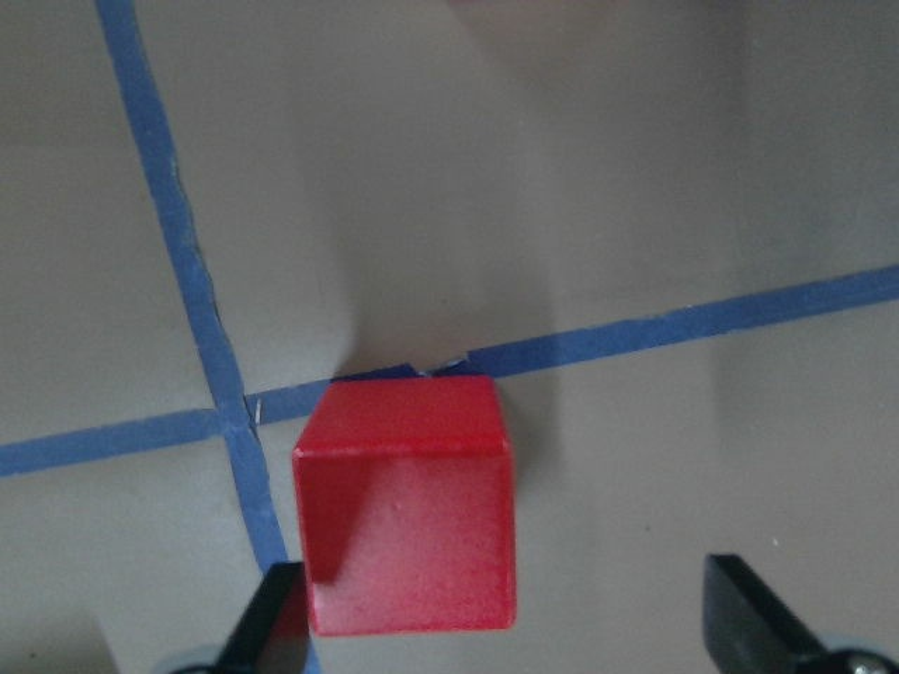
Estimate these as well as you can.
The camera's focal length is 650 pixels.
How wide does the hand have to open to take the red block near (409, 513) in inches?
1.9 in

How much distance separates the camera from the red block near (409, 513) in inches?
5.8 in

